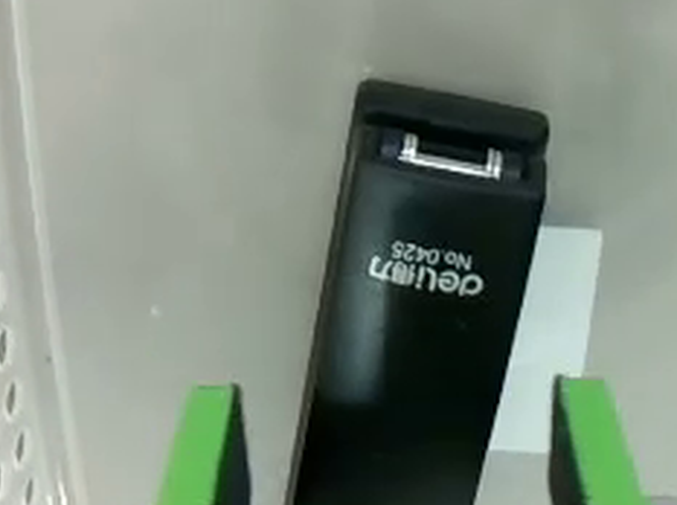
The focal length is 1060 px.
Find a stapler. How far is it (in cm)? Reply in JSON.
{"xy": [396, 454], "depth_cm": 15.6}
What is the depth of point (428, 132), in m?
0.15
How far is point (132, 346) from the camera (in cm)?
20.3
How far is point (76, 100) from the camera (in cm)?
18.5
